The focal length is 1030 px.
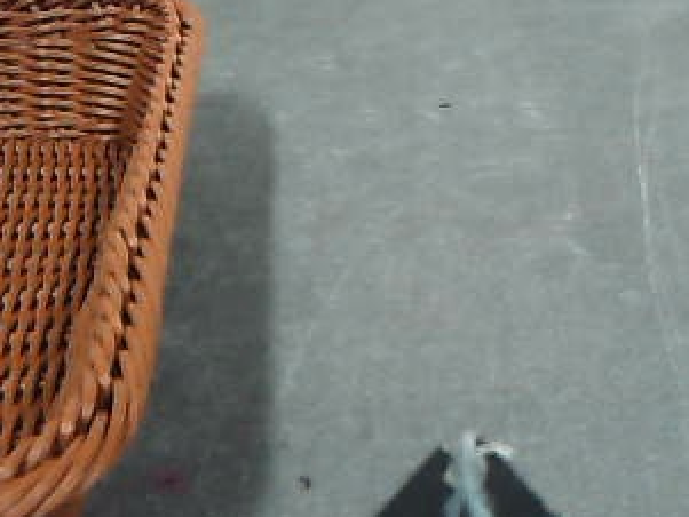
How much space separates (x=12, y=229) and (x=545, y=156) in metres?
0.216

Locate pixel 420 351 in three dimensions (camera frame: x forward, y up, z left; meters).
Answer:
(0.337, -0.030, -0.025)

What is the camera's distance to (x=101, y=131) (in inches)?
17.39

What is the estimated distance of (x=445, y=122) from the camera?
1.558ft

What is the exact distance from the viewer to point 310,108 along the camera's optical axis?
0.488 meters

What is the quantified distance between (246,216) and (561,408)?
6.12 inches

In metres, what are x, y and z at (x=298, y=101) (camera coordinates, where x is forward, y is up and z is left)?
(0.493, 0.074, 0.021)

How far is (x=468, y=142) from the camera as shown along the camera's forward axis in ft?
1.500

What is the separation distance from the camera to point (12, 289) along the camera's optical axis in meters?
0.354

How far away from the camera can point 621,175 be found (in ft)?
1.411

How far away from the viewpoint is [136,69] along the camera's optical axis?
0.425m

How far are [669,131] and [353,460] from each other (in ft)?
0.818

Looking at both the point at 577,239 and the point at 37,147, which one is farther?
the point at 37,147

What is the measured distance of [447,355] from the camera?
33.5cm

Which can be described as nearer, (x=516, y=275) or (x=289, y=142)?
(x=516, y=275)

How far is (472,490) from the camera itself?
0.365ft

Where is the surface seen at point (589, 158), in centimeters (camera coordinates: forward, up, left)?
(44.2, 4.4, -10.7)

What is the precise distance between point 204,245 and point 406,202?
8.1 cm

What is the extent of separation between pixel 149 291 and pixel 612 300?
166 mm

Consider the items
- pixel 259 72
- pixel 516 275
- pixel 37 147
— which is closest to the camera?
pixel 516 275

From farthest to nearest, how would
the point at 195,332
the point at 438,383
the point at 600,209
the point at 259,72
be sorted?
the point at 259,72 > the point at 600,209 > the point at 195,332 > the point at 438,383

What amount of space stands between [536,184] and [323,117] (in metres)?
0.110

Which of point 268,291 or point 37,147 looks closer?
point 268,291
